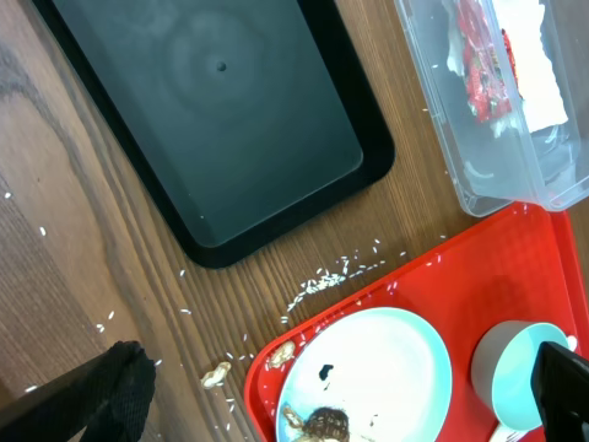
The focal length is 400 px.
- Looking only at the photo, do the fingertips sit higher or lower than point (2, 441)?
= higher
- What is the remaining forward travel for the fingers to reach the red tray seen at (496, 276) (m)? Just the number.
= 0.305
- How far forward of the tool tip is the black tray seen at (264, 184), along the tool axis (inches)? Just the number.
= 9.6
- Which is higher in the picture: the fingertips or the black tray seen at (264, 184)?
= the black tray seen at (264, 184)
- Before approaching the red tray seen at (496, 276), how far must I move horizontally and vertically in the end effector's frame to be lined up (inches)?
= 6.8 right, 7.1 down
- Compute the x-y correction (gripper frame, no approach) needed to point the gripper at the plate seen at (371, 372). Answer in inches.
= 1.1 right, 9.0 down
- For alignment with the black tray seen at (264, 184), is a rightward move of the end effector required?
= no
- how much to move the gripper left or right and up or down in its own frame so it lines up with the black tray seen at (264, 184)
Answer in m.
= 0.066 left, 0.048 down
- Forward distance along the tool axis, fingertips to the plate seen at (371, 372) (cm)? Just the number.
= 21.1
